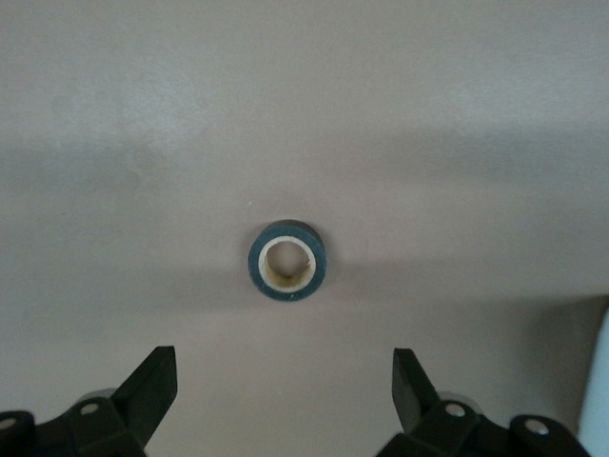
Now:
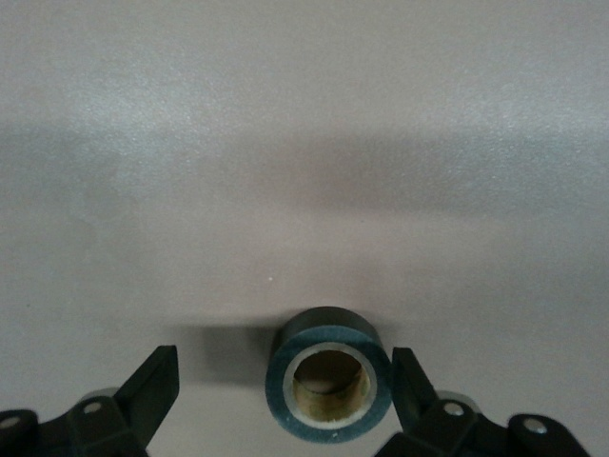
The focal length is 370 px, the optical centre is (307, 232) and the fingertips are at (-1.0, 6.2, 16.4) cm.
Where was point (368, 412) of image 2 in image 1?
[311, 280]
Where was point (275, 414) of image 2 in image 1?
[255, 283]
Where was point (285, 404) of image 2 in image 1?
[261, 276]
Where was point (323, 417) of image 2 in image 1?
[284, 284]
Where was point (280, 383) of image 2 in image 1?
[256, 263]
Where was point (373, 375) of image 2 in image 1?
[313, 258]
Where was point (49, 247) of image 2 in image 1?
[112, 190]
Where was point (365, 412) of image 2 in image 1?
[310, 280]
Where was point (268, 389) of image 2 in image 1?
[250, 267]
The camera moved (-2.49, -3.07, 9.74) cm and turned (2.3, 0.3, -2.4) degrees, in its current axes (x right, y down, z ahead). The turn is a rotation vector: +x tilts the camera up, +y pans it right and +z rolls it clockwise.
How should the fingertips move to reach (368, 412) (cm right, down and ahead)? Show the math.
In image 1: (311, 280)
Lens distortion: small
Without the rotation = (311, 280) rotated by (-2.3, -0.3, 2.4) degrees = (307, 295)
Parallax in y = 295 - 412 = -117 px
Pixels from centre = 295 - 232 = 63 px
Depth = (focal length * move down - pixels from centre * move ahead) / parallax = (370 * (-3.07) - 63 * 9.74) / (-117) = (-1135.9 - 613.62) / (-117) = -1749.52 / (-117) = 15.0 cm
Right of the camera = (x - centre x) * depth / focal length = (368 - 307) * 15.0 / 370 = 2.5 cm
Down from the camera = (y - centre y) * depth / focal length = (412 - 232) * 15.0 / 370 = 7.3 cm
From the fingertips = (right, down, depth) - fingertips = (2.5, 7.3, 15.0) - (-1.0, 6.2, 16.4) = (3.5, 1.1, -1.4) cm
Between the fingers? maybe
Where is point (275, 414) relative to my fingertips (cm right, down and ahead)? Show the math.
In image 1: (255, 283)
Lens distortion: small
Without the rotation = (255, 283) rotated by (-2.3, -0.3, 2.4) degrees = (250, 296)
Parallax in y = 296 - 414 = -118 px
Pixels from centre = 296 - 232 = 64 px
Depth = (focal length * move down - pixels from centre * move ahead) / parallax = (370 * (-3.07) - 64 * 9.74) / (-118) = (-1135.9 - 623.36) / (-118) = -1759.26 / (-118) = 14.9 cm
Right of the camera = (x - centre x) * depth / focal length = (275 - 307) * 14.9 / 370 = -1.3 cm
Down from the camera = (y - centre y) * depth / focal length = (414 - 232) * 14.9 / 370 = 7.3 cm
From the fingertips = (right, down, depth) - fingertips = (-1.3, 7.3, 14.9) - (-1.0, 6.2, 16.4) = (-0.3, 1.1, -1.5) cm
Between the fingers? maybe
